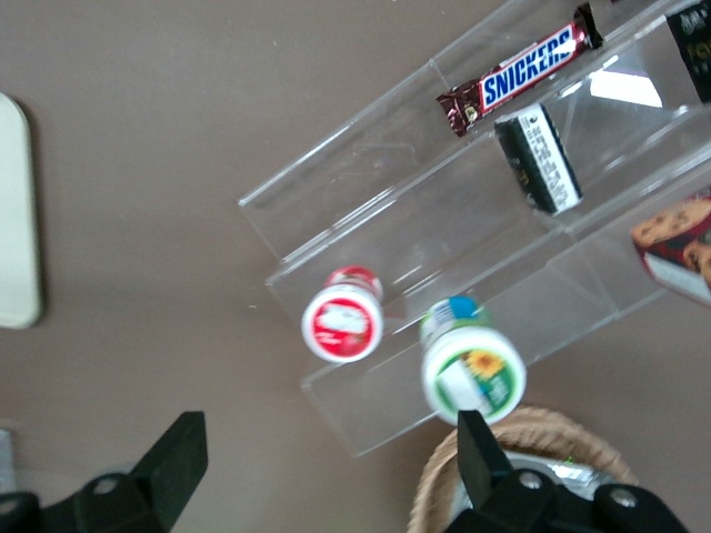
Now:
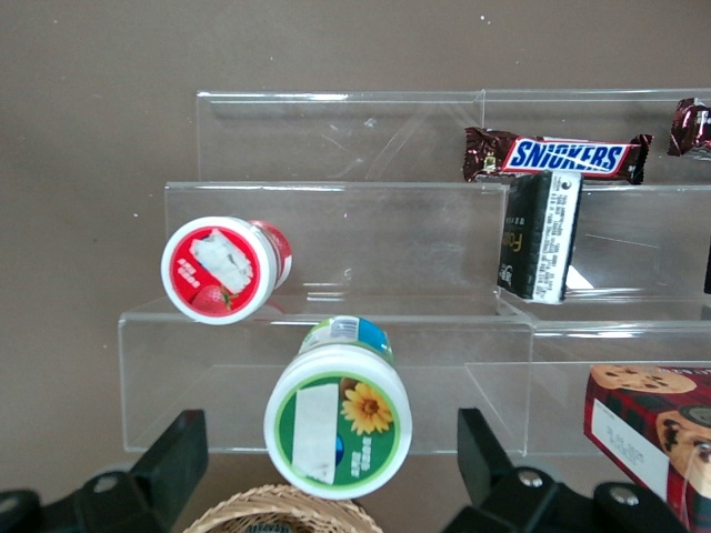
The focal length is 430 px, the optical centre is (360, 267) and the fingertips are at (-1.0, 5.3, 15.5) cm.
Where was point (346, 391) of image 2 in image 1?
[466, 360]
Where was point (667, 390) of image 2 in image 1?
[688, 224]
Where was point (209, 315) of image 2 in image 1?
[357, 354]
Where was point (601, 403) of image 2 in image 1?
[650, 254]
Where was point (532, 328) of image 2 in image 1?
[570, 232]
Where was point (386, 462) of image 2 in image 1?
[514, 384]
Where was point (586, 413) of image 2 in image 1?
[644, 266]
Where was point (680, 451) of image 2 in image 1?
[705, 272]
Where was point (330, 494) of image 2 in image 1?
[496, 417]
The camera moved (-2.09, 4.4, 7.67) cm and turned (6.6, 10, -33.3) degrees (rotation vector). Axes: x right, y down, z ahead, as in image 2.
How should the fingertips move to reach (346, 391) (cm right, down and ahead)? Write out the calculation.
Same point in image 1: (466, 360)
Lens distortion: small
With the camera's turn undone = (466, 360) rotated by (-6.6, -10, 33.3) degrees = (312, 432)
Disparity in y = 432 − 391 = 41 px
Pixels from centre = 432 − 267 = 165 px
Depth = (focal length × move down − pixels from centre × move ahead) / disparity = (430 × 4.4 − 165 × 7.67) / 41 = (1892 − 1265.55) / 41 = 626.45 / 41 = 15.3 cm
Right of the camera = (x − centre x) × depth / focal length = (346 − 360) × 15.3 / 430 = -0.5 cm
Down from the camera = (y − centre y) × depth / focal length = (391 − 267) × 15.3 / 430 = 4.4 cm
From the fingertips = (right, down, depth) − fingertips = (-0.5, 4.4, 15.3) − (-1.0, 5.3, 15.5) = (0.5, -0.9, -0.2) cm
Would the fingertips close on that exact spot? yes
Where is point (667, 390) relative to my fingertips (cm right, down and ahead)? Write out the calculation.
Same point in image 1: (688, 224)
Lens distortion: small
With the camera's turn undone = (688, 224) rotated by (-6.6, -10, 33.3) degrees = (550, 424)
Disparity in x = 550 − 667 = -117 px
Pixels from centre = 550 − 360 = 190 px
Depth = (focal length × move right − pixels from centre × move ahead) / disparity = (430 × (-2.09) − 190 × 7.67) / (-117) = (-898.7 − 1457.3) / (-117) = -2356 / (-117) = 20.1 cm
Right of the camera ≈ 14.5 cm
Down from the camera ≈ 5.9 cm
From the fingertips = (right, down, depth) − fingertips = (14.5, 5.9, 20.1) − (-1.0, 5.3, 15.5) = (15.5, 0.6, 4.6) cm
Would the fingertips close on that exact spot? no
